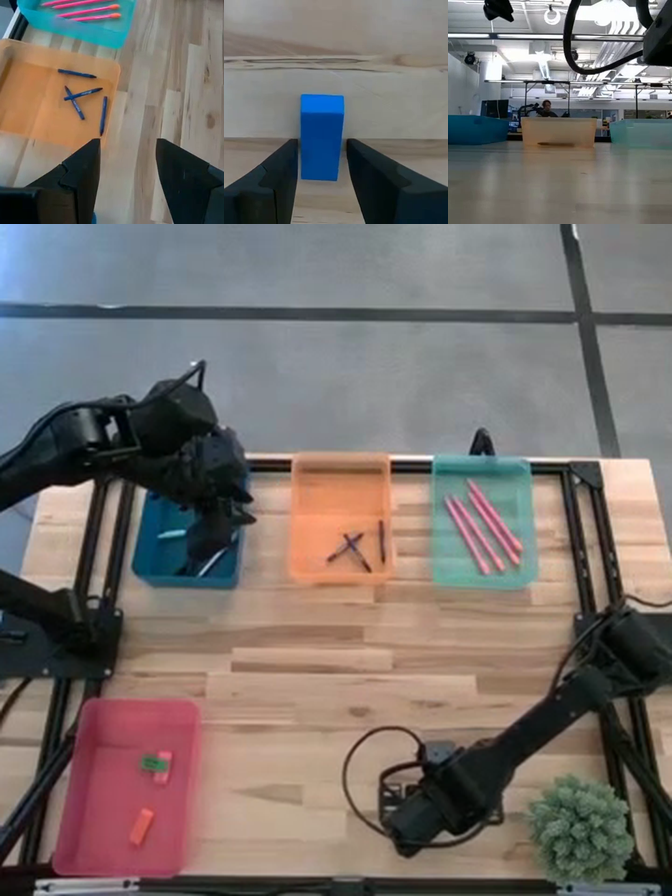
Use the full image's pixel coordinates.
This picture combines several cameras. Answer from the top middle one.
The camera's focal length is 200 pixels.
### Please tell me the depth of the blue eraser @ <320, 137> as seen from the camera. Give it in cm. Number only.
9.8

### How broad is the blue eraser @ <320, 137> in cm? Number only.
2.0

